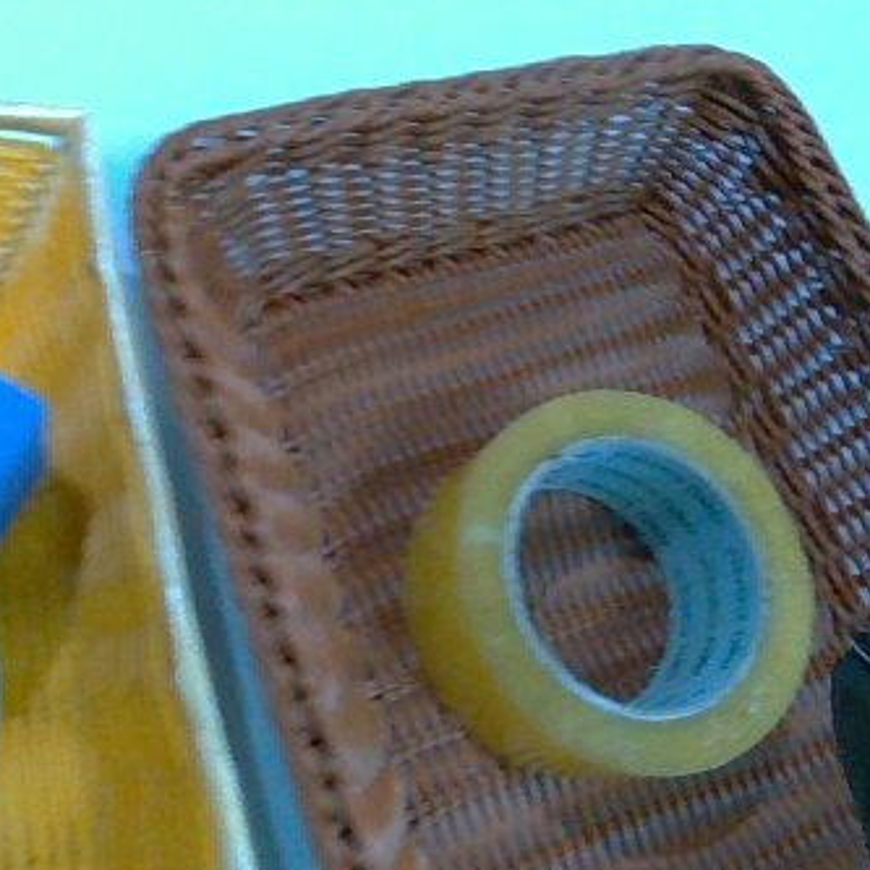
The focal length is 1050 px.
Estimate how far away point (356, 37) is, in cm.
41.6
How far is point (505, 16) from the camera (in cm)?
43.6
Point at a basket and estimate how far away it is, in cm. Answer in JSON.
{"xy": [382, 270], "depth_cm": 36.9}
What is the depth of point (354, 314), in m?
0.361
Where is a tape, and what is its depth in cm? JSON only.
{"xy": [633, 453], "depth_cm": 31.2}
